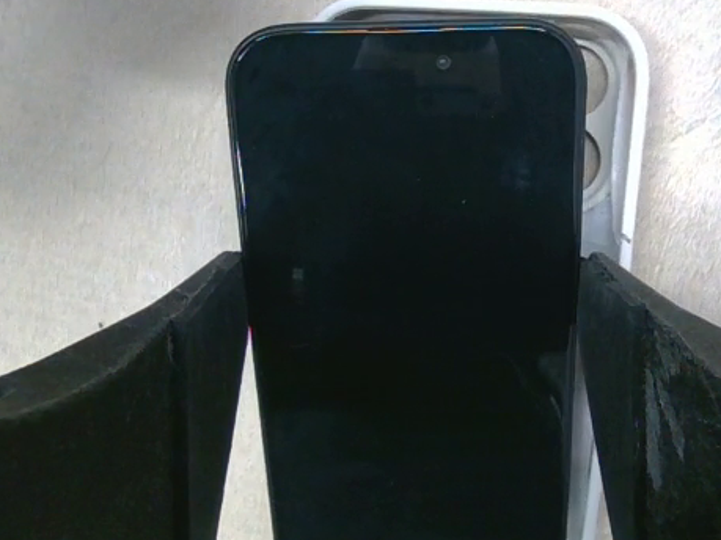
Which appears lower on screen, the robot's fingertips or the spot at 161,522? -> The spot at 161,522 is lower in the shot.
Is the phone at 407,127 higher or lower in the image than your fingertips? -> In the image, the phone at 407,127 appears higher than the fingertips.
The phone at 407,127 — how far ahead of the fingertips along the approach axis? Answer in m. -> The phone at 407,127: 0.016 metres.
